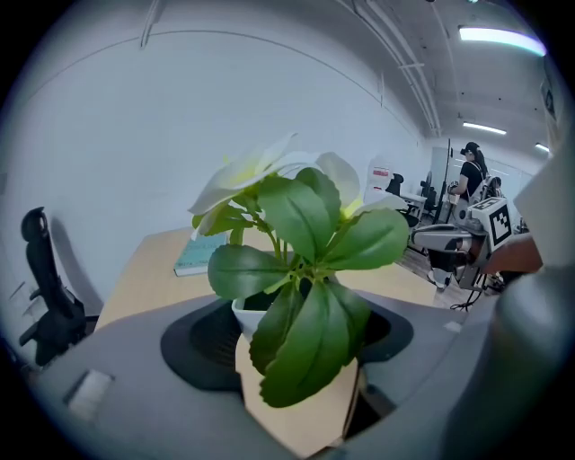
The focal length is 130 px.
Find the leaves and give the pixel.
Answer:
(310, 349)

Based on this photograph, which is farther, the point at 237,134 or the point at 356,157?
the point at 356,157

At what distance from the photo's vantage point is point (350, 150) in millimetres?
1243

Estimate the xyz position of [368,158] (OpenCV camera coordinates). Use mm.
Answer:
(1009, -882, 1460)

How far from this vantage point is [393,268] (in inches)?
15.81

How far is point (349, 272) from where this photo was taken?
1.313 feet

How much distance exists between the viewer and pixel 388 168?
1.362m

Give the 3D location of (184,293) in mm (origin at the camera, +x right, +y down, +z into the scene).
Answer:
(-292, 183, 304)

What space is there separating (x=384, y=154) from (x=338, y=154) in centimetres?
105.8

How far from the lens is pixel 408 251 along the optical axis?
5.695ft

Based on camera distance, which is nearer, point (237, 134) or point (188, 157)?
point (188, 157)

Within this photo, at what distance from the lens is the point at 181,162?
60.4 cm

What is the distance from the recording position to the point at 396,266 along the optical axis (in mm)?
408

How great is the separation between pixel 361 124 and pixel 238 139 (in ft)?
4.481

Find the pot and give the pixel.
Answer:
(244, 314)

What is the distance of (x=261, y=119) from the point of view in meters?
0.736

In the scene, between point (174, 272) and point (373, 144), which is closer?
point (174, 272)

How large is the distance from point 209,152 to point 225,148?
9.3 cm

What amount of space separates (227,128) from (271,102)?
0.357 metres
